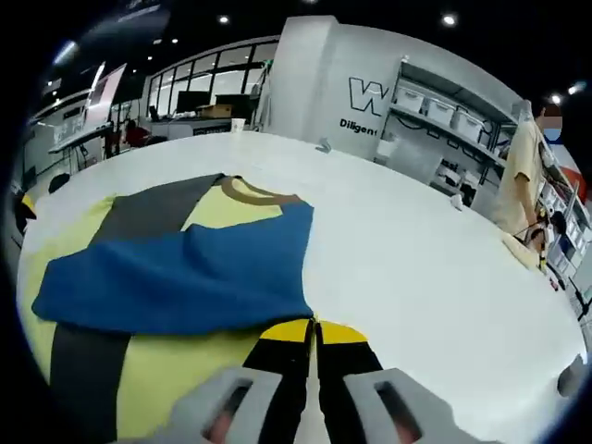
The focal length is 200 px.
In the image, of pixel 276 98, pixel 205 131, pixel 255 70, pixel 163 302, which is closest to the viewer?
pixel 163 302

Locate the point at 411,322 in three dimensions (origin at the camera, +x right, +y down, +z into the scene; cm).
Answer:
(10.1, 8.8, 15.6)

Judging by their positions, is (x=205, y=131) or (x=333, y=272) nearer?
(x=333, y=272)

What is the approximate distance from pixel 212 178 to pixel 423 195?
655 millimetres

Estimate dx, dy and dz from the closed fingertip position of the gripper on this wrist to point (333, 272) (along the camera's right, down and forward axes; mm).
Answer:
(16, -13, 73)

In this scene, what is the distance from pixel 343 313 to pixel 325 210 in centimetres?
19.5

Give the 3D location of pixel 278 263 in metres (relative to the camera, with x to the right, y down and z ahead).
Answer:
(-0.027, 0.030, 0.184)

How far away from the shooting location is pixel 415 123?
1.85 metres

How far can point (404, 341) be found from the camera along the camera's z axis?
137 mm

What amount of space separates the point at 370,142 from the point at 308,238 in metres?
2.52

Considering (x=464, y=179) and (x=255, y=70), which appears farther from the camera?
(x=255, y=70)

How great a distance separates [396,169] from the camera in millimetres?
1635

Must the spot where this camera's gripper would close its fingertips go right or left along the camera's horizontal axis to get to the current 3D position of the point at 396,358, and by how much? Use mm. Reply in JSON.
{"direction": "right", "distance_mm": 61}

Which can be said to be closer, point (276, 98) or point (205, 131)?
point (205, 131)

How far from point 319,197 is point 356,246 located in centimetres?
14.7

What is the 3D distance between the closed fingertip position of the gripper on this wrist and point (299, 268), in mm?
61

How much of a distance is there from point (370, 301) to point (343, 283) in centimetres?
3.3

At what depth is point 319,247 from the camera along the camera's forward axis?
9.15 inches

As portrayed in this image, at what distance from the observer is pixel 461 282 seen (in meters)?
0.22

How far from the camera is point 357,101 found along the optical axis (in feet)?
6.84

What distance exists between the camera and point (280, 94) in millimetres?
2149

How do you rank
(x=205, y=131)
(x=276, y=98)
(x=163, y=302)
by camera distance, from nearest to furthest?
(x=163, y=302) → (x=205, y=131) → (x=276, y=98)

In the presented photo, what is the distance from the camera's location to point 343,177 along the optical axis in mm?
525

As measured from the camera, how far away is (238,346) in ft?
0.37

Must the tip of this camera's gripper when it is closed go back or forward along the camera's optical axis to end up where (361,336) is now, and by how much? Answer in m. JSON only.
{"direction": "back", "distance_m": 0.041}

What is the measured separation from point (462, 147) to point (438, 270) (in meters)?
2.57

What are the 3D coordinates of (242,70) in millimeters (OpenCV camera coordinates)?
(-1280, -3229, 2757)
